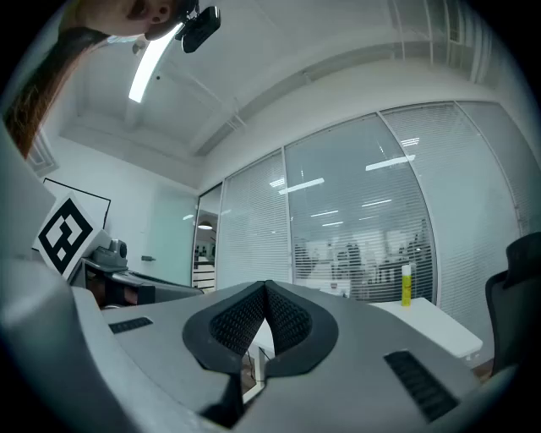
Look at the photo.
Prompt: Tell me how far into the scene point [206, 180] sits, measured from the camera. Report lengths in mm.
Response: 2279 millimetres, roughly.

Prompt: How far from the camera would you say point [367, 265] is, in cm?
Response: Looks like 70.6 centimetres.

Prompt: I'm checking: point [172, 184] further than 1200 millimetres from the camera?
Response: Yes

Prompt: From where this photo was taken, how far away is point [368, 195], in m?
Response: Around 0.798 metres.

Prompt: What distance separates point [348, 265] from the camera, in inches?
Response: Point [348, 265] sits about 30.6 inches away.

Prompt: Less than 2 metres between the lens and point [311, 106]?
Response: Yes

